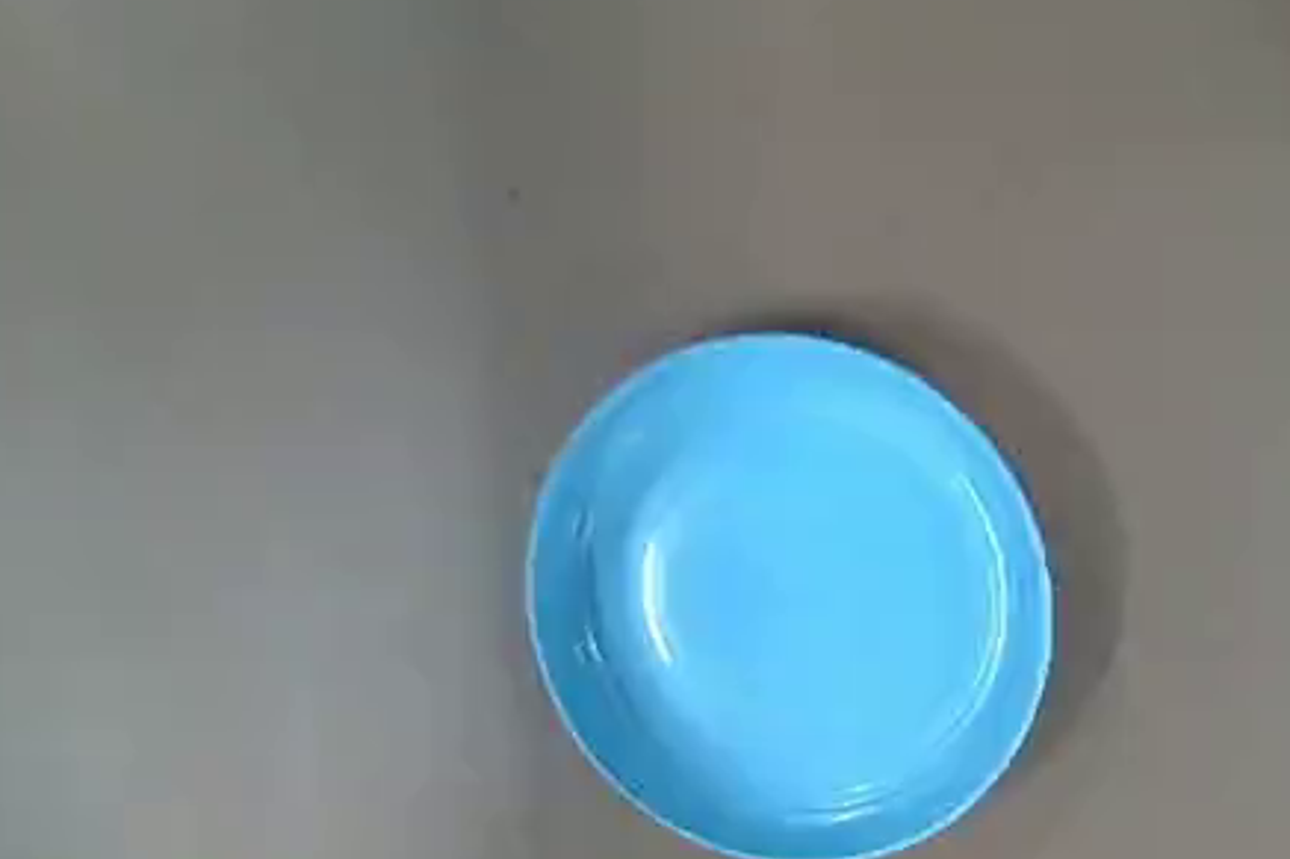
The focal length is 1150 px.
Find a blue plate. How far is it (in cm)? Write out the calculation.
Position in the image: (792, 582)
Edge pixels: (529, 600), (1049, 600)
Apparent size = 1049 - 529 = 520 px
Real size ≈ 19.4 cm
Depth = focal length × real size / apparent size = 1150 × 19.4 / 520 = 42.9 cm
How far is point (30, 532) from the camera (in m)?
0.551
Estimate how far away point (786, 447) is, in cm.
41.1
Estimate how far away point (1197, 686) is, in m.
0.383
